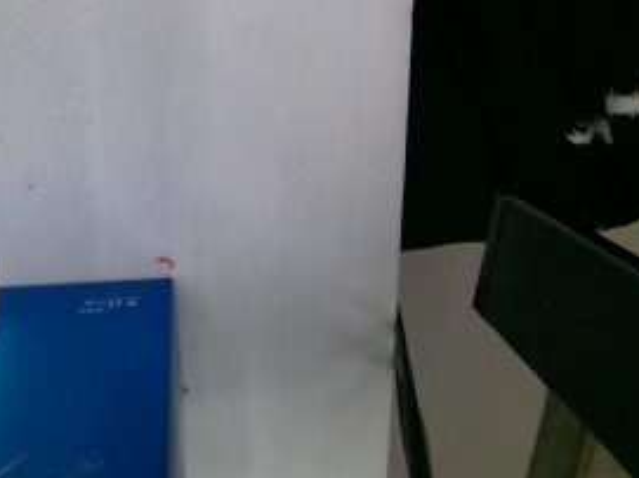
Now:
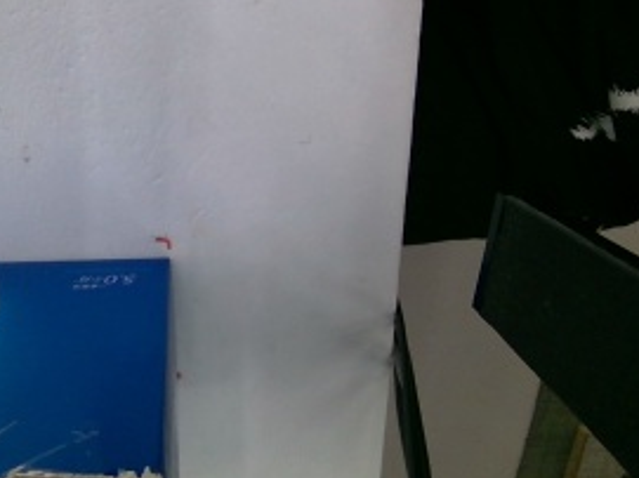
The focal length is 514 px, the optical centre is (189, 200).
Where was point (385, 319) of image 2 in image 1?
[386, 328]
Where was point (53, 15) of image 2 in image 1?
[50, 48]
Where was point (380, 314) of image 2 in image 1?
[381, 323]
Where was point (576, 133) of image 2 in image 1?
[572, 137]
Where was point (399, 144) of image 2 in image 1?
[394, 160]
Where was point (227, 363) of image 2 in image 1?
[232, 376]
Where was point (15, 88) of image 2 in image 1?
[16, 119]
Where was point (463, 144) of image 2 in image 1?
[460, 152]
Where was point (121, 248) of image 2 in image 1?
[125, 269]
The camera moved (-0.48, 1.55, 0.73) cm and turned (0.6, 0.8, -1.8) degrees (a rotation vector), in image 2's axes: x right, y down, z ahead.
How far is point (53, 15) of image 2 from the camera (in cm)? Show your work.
Match in image 1: (50, 48)
Lens distortion: small
Without the rotation = (50, 48) rotated by (-0.6, -0.8, 1.8) degrees = (47, 49)
Parallax in y = 49 - 15 = 34 px
Pixels from centre = 49 - 200 = -151 px
Depth = (focal length * move down - pixels from centre * move ahead) / parallax = (514 * 1.55 - (-151) * 0.73) / 34 = (796.7 - (-110.23)) / 34 = 906.93 / 34 = 26.7 cm
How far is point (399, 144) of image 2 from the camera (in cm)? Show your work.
Match in image 1: (394, 160)
Lens distortion: small
Without the rotation = (394, 160) rotated by (-0.6, -0.8, 1.8) degrees = (387, 172)
Parallax in y = 172 - 144 = 28 px
Pixels from centre = 172 - 200 = -28 px
Depth = (focal length * move down - pixels from centre * move ahead) / parallax = (514 * 1.55 - (-28) * 0.73) / 28 = (796.7 - (-20.44)) / 28 = 817.14 / 28 = 29.2 cm
